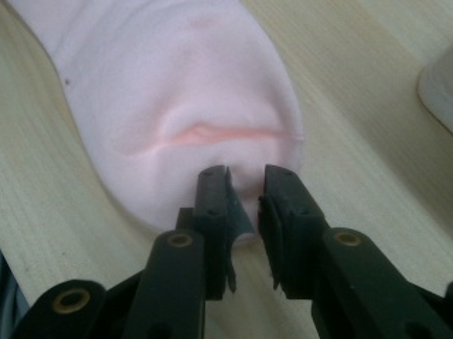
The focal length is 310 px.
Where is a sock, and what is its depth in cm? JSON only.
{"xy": [181, 100], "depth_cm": 11.2}
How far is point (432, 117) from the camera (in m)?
0.125
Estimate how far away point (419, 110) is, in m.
0.126
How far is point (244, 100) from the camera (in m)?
0.111
